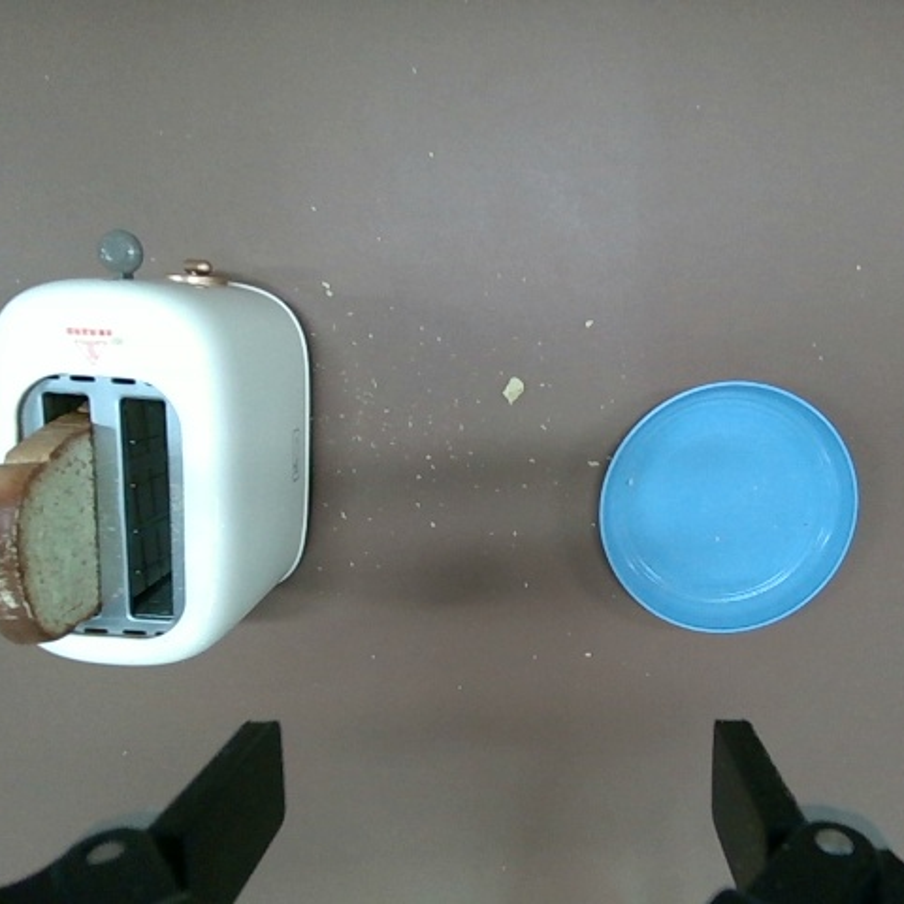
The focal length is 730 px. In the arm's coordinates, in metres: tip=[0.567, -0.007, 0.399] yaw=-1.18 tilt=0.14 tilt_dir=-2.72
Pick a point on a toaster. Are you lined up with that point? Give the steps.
Toaster: pixel (221, 434)
Going straight down, the gripper lands at: (530, 420)
Offset right in the picture ≈ -0.169 m
Offset up in the picture ≈ 0.024 m
Picture right, in the arm's axes = (cos(yaw), sin(yaw)) = (cos(-1.18), sin(-1.18)) = (0.381, -0.925)
Picture up, in the arm's axes = (-sin(yaw), cos(yaw)) = (0.925, 0.381)
Move = offset right · picture right + offset up · picture up = -0.169 · (0.381, -0.925) + 0.024 · (0.925, 0.381) = (-0.042, 0.165) m
Goal = tip + move = (0.567, -0.007) + (-0.042, 0.165) = (0.525, 0.158) m
Distance to move = √((-0.042)² + 0.165²) = 0.170 m
Lined up (within 0.02 m)? 0.170 ≥ 0.02, so no
